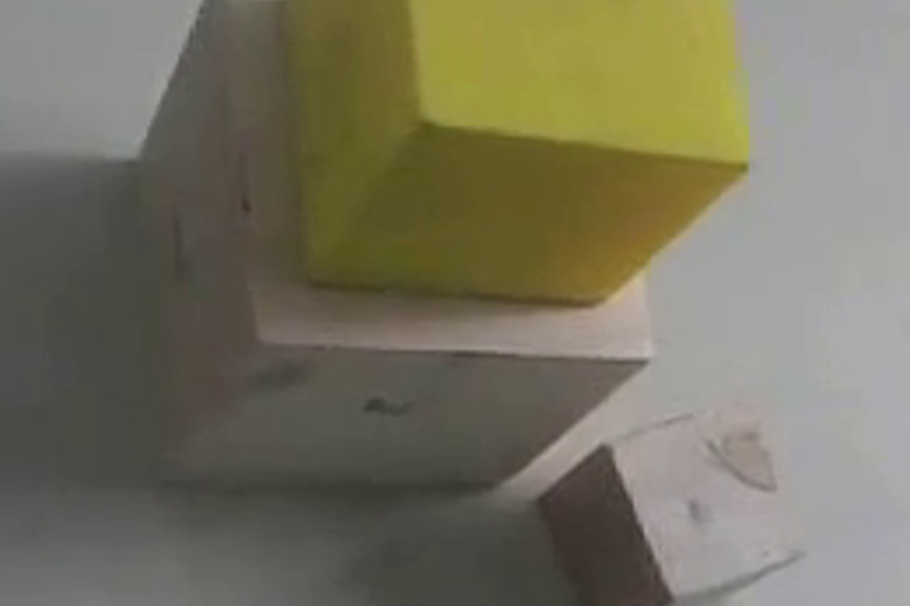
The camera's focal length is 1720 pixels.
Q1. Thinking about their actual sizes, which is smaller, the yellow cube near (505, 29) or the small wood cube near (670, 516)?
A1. the small wood cube

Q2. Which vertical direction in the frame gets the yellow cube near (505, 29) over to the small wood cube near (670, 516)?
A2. down

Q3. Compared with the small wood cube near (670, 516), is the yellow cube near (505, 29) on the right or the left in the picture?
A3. left

